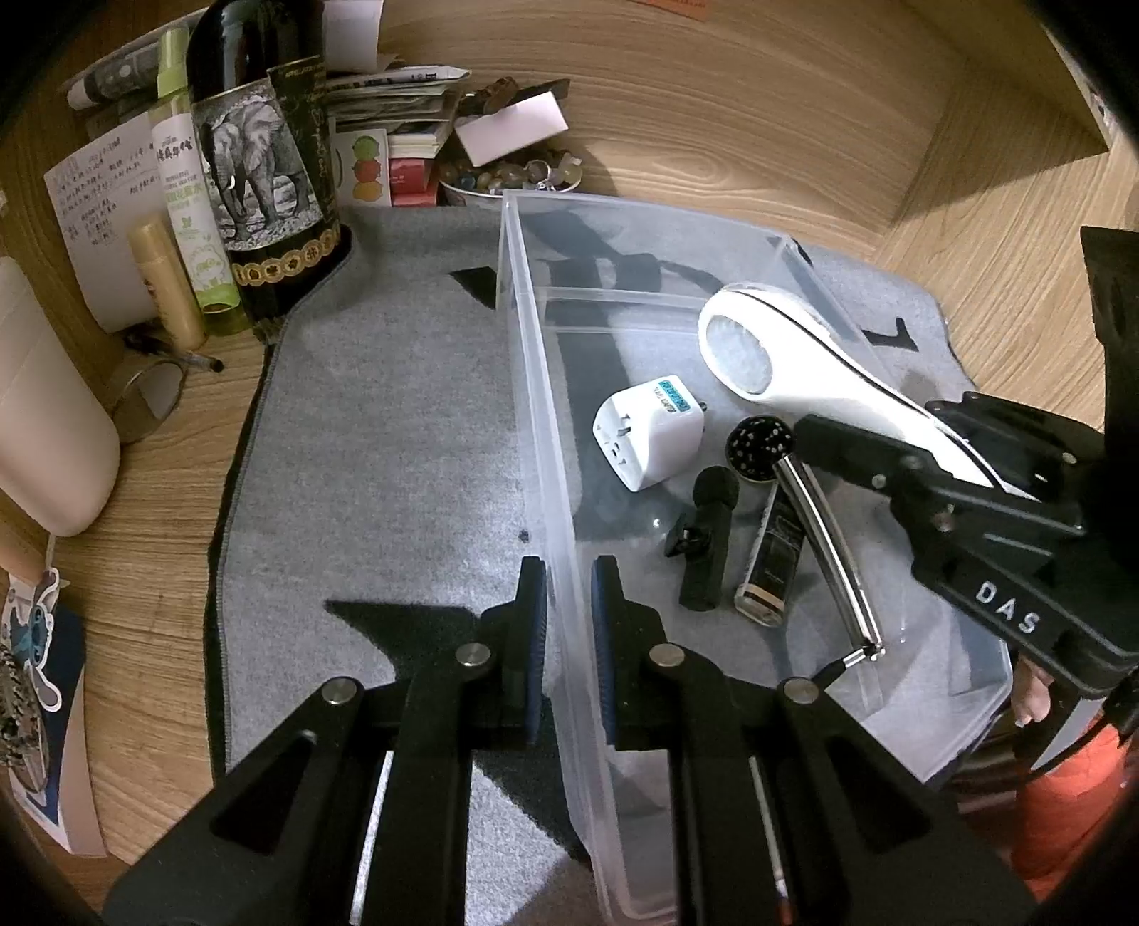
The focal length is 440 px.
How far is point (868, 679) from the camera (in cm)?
15.1
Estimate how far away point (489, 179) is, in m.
0.25
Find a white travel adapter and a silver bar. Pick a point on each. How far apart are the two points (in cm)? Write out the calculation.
White travel adapter: pixel (650, 426), depth ≈ 15.6 cm
Silver bar: pixel (836, 560), depth ≈ 15.6 cm
Gap across the image ≈ 10.0 cm
Depth gap = 15.6 - 15.6 = 0.0 cm
Straight-line distance = √(gap across the image² + depth gap²) = √(10.0² + 0.0²) = 10.0 cm
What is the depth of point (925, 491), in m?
0.09
